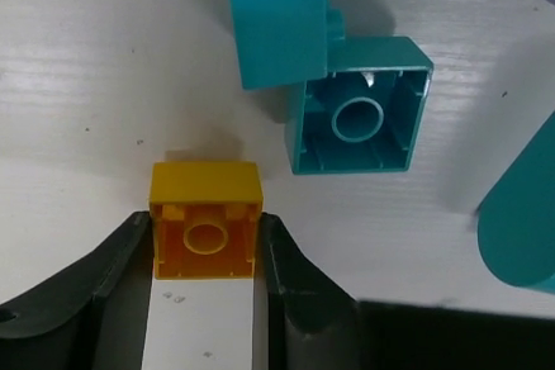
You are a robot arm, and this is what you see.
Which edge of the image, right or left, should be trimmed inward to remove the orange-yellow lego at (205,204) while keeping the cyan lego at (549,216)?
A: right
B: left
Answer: B
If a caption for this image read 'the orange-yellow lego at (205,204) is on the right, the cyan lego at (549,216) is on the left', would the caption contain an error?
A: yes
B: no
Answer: A
